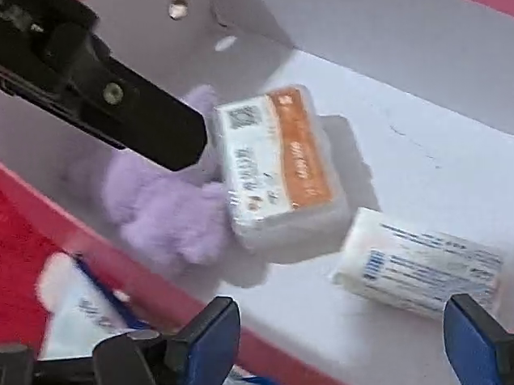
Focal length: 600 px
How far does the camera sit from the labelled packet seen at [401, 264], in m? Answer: Around 0.295 m
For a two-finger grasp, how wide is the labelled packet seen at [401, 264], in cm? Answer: Around 4.3 cm
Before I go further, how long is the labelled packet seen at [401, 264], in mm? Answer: Around 81 mm
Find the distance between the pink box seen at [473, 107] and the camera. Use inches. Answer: Around 14.2 in
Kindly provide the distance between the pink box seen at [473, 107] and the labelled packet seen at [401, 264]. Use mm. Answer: Around 119 mm
